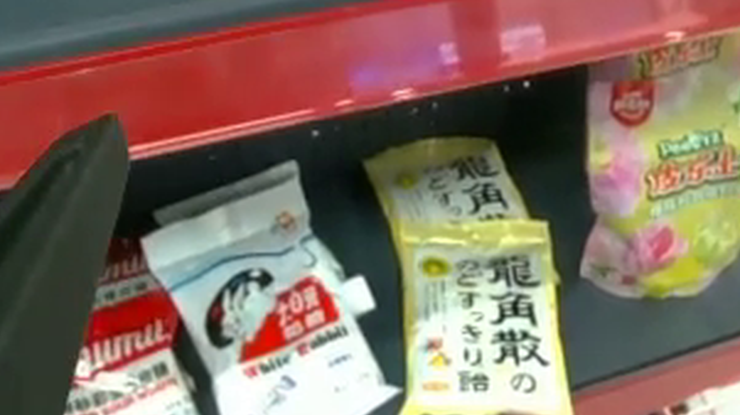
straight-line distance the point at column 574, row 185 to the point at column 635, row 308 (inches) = 5.5
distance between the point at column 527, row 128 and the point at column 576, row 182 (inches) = 3.2
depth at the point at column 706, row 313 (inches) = 27.2
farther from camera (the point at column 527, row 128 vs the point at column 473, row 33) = point at column 527, row 128
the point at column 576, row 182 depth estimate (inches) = 30.6
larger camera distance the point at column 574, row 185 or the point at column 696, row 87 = point at column 574, row 185
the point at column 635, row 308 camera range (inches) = 27.3
